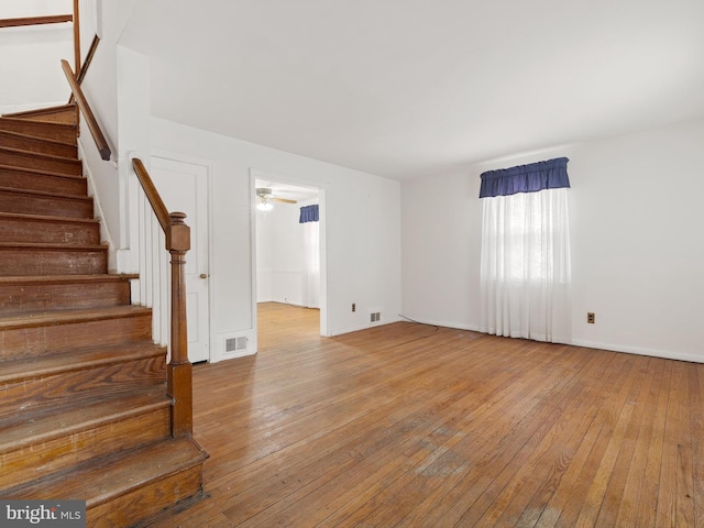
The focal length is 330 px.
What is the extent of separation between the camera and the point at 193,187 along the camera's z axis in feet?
11.3

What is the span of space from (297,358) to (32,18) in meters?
4.83

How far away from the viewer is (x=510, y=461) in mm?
1819

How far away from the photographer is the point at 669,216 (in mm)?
3541

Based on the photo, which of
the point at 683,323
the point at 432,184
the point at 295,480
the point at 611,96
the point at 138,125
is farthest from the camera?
the point at 432,184

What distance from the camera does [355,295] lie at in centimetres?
512

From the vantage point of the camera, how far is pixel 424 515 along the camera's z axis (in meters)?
1.44

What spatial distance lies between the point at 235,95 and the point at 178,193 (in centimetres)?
118

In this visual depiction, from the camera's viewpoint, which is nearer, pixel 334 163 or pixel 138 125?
pixel 138 125

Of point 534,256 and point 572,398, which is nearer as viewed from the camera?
point 572,398

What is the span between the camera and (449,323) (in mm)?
5266

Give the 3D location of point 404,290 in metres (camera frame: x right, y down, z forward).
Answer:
(0.92, 0.47, 5.86)

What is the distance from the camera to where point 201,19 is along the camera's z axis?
1948 mm

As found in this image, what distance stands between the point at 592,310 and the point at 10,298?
527 cm

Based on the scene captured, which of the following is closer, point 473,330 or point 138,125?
point 138,125

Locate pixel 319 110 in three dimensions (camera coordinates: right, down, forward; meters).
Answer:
(-0.30, -1.42, 3.09)

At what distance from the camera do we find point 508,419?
2.28 meters

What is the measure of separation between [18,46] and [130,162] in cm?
342

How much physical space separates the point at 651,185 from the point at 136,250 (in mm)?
4962

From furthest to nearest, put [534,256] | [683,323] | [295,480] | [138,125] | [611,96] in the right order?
[534,256] → [683,323] → [611,96] → [138,125] → [295,480]

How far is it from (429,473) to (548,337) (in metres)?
3.28

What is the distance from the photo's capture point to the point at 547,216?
4.21 m

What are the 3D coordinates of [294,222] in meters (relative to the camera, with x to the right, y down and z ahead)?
(-1.41, -1.01, 8.14)
